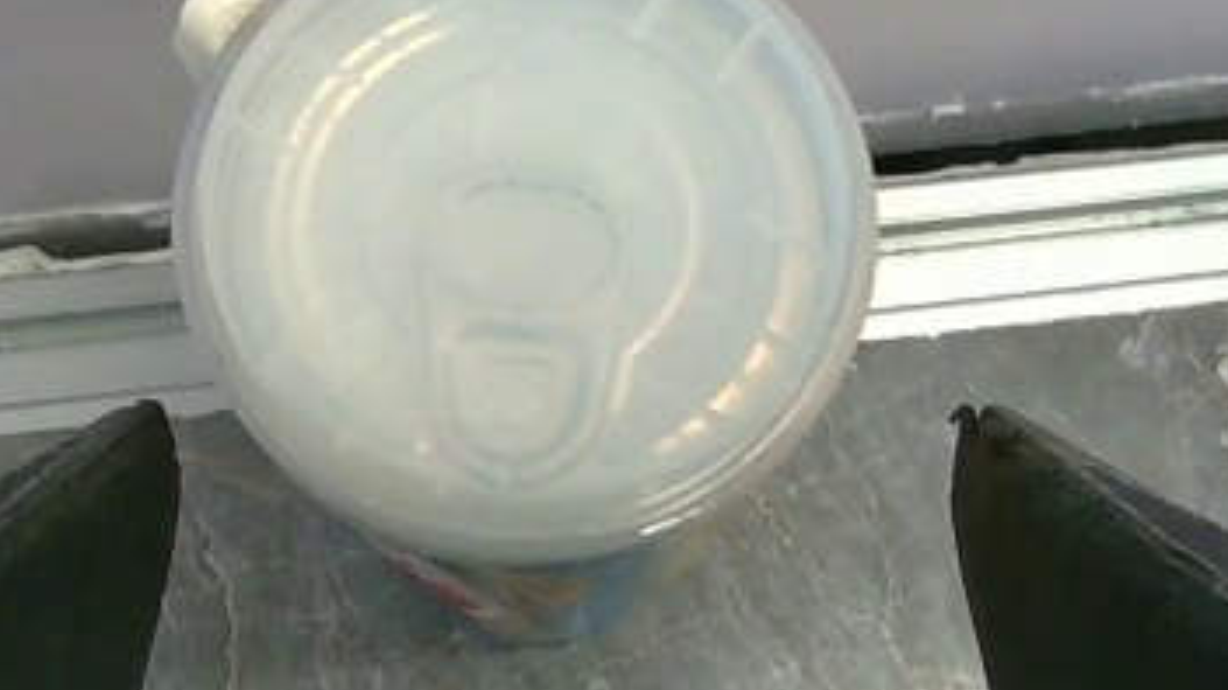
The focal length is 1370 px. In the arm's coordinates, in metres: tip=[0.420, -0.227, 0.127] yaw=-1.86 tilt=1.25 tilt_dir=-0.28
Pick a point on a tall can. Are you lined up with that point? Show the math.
Tall can: at (526, 190)
Where the gripper would land if it went straight down: (560, 456)
Offset right in the image ≈ -0.003 m
Offset up in the image ≈ 0.018 m
Image right, in the arm's axes = (cos(yaw), sin(yaw)) = (cos(-1.86), sin(-1.86)) = (-0.285, -0.958)
Image up, in the arm's axes = (-sin(yaw), cos(yaw)) = (0.958, -0.285)
Move = offset right * image right + offset up * image up = -0.003 * (-0.285, -0.958) + 0.018 * (0.958, -0.285) = (0.018, -0.002) m
Goal = tip + move = (0.420, -0.227) + (0.018, -0.002) = (0.438, -0.229) m
Length of the move = sqrt(0.018^2 + (-0.002)^2) = 0.018 m
Lined up (within 0.02 m)? 0.018 < 0.02, so yes
